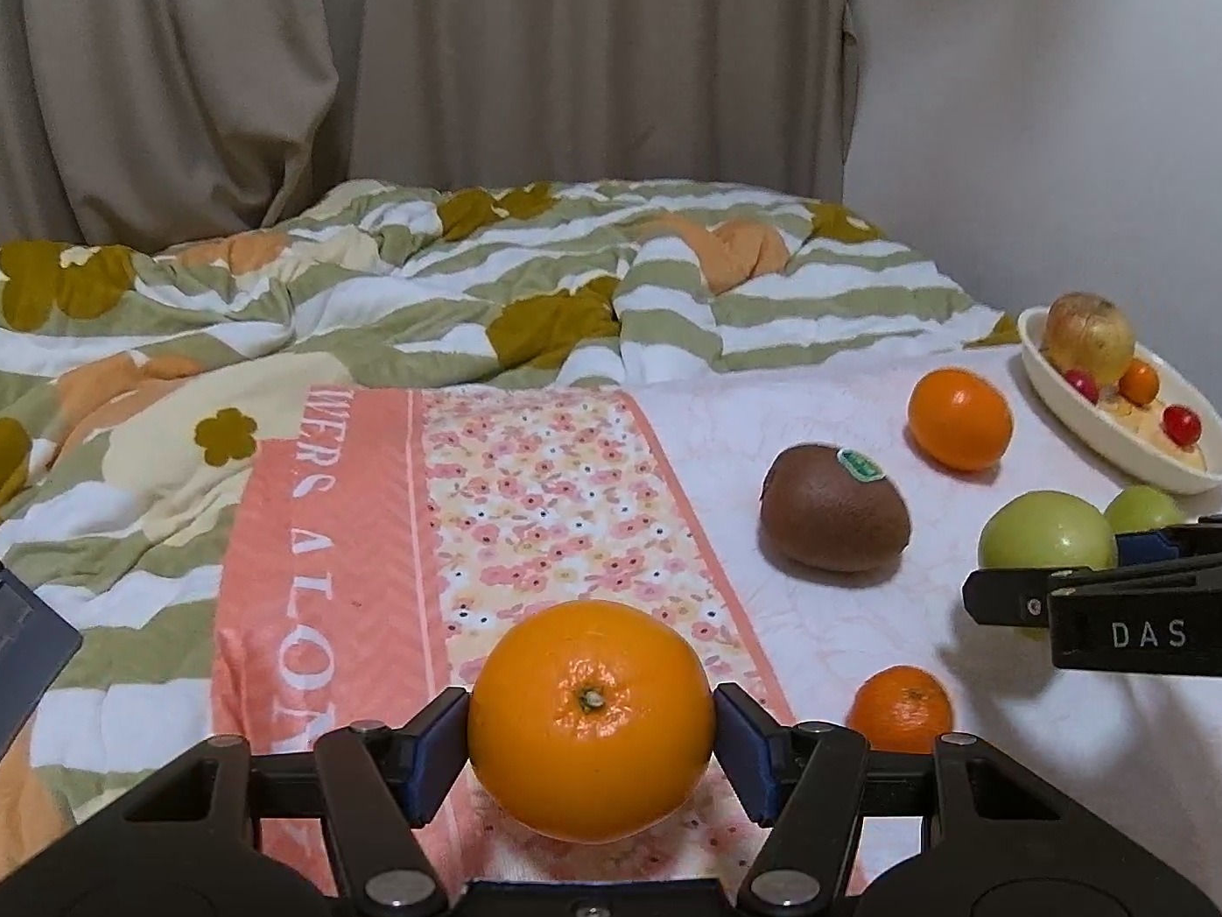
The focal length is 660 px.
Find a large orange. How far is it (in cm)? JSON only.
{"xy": [591, 722], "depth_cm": 12.5}
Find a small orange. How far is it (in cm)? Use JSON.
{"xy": [902, 709], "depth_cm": 18.1}
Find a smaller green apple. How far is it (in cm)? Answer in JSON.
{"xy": [1141, 508], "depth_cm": 22.4}
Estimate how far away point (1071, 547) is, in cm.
17.4
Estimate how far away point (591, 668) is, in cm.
13.1
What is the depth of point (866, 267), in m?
0.896
